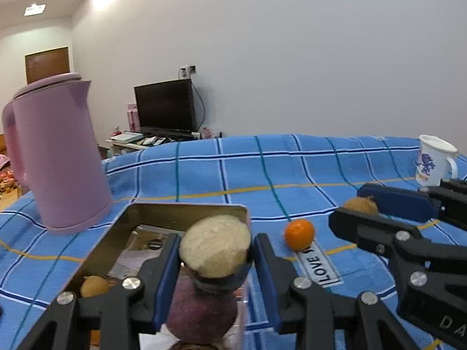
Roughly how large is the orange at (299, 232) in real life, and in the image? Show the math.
Actual size: about 3.6 cm
Edge pixels: (299, 218), (299, 251)
Apparent size = 251 - 218 = 33 px
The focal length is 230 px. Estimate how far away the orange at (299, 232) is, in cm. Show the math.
Depth = focal length * actual size / apparent size = 230 * 3.6 / 33 = 25.1 cm
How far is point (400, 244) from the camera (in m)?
0.070
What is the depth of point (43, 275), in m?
0.202
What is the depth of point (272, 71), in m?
1.374
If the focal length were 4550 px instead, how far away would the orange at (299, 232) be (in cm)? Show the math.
Depth = focal length * actual size / apparent size = 4550 * 3.6 / 33 = 496.4 cm
